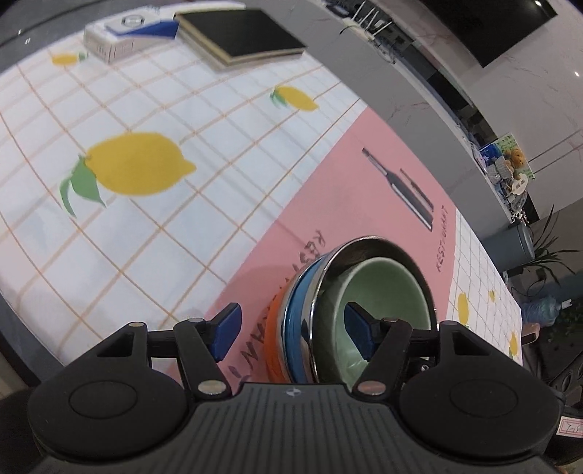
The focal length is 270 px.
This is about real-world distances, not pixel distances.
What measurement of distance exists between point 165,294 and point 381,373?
0.169m

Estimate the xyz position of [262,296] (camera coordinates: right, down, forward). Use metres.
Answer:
(-0.025, 0.045, 0.228)

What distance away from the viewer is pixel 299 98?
1.183 ft

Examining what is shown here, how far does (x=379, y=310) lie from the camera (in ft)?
0.606

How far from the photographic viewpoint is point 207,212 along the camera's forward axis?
0.745 feet

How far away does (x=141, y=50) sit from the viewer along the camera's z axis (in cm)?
24.5

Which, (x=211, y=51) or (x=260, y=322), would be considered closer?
(x=260, y=322)

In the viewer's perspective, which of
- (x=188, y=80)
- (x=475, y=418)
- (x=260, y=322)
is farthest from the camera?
(x=188, y=80)

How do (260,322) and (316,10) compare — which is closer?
(260,322)

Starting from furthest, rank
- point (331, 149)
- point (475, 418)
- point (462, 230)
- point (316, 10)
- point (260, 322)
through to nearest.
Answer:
point (316, 10) → point (462, 230) → point (331, 149) → point (260, 322) → point (475, 418)

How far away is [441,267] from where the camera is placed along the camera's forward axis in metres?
0.398

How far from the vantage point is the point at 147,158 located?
0.699 ft

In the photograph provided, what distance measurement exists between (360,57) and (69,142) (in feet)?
4.716

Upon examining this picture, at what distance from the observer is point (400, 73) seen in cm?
112.6

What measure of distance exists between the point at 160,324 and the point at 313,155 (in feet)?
0.842

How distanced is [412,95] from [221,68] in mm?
1272

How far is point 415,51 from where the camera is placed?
1.245m

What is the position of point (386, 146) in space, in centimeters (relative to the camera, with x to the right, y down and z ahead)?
(16.9, -17.4, 44.3)

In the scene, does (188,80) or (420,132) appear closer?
(188,80)

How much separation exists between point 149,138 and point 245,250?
14.4cm

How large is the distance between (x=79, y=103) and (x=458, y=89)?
2033 mm

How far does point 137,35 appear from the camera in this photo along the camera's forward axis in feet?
0.715

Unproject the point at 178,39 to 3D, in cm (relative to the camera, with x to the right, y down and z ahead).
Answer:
(-16.4, -29.4, 28.4)
